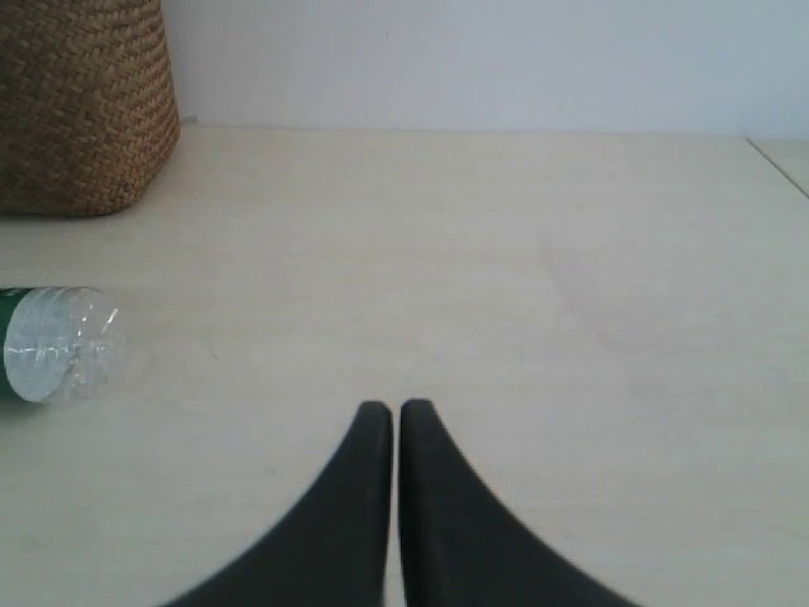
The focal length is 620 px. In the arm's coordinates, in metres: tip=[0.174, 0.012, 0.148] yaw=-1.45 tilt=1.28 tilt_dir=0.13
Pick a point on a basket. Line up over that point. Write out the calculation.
Basket: at (89, 106)
Spot straight below the gripper: below the picture
Gap right in the picture ~ -0.225 m
Gap up in the picture ~ 0.362 m
Picture right, in the arm's axes = (cos(yaw), sin(yaw)) = (cos(-1.45), sin(-1.45)) = (0.121, -0.993)
Picture up, in the arm's axes = (-sin(yaw), cos(yaw)) = (0.993, 0.121)
Move = gap right * picture right + gap up * picture up = -0.225 * (0.121, -0.993) + 0.362 * (0.993, 0.121) = (0.332, 0.267) m
New position = tip + move = (0.174, 0.012) + (0.332, 0.267) = (0.506, 0.279) m
Distance to move = sqrt(0.332**2 + 0.267**2) = 0.426 m
Already lined up (within 0.02 m)? 0.426 >= 0.02, so no
